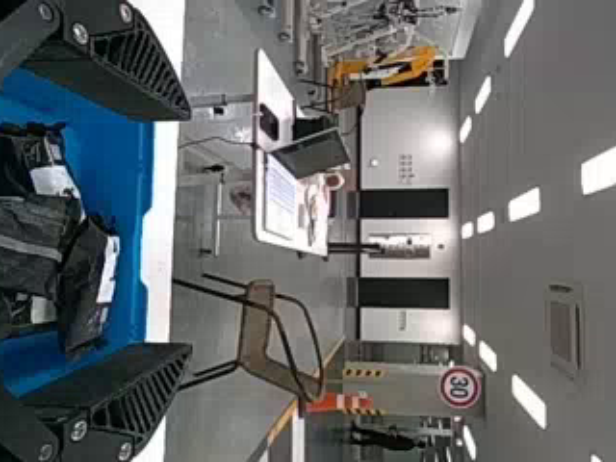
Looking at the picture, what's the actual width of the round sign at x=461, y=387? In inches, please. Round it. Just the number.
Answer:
18
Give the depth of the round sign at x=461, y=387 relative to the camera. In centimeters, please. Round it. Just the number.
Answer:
465
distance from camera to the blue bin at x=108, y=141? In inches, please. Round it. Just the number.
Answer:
18
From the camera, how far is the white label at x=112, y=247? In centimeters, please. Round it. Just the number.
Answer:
40
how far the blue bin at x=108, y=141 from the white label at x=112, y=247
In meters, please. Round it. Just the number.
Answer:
0.14
